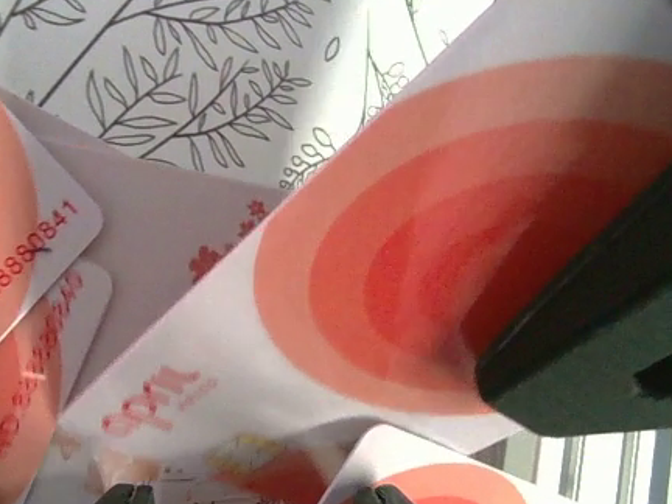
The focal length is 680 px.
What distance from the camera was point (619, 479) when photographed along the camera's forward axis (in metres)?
0.20

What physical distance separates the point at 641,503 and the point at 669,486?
0.02 m

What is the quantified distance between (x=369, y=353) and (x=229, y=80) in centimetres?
5.6

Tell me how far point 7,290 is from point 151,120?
0.114 feet

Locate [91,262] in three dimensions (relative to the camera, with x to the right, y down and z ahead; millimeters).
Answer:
(-36, 1, 94)

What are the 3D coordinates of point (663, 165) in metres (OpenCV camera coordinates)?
(0.030, -0.008, 0.068)

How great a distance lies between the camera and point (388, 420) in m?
0.09

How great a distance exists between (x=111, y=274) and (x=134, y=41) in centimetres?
3.6

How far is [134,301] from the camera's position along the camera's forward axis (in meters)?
0.10

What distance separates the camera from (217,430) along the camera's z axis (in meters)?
0.09

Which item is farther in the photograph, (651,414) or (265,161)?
(265,161)

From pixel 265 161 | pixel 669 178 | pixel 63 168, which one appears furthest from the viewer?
pixel 265 161

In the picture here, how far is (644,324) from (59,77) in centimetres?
8.0

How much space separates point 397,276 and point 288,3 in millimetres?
69

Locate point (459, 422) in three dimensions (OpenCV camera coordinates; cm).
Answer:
(1.7, 2.4, 9.7)

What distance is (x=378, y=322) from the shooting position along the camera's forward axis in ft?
0.26

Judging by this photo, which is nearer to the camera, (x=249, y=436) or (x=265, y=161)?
(x=249, y=436)

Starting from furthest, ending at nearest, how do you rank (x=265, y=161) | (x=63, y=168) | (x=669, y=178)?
(x=265, y=161), (x=63, y=168), (x=669, y=178)

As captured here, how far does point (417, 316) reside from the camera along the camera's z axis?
80 mm

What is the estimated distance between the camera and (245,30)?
0.12 meters

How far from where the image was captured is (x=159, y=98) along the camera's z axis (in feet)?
0.34

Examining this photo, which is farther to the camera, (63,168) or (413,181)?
(63,168)

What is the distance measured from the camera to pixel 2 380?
0.09 m
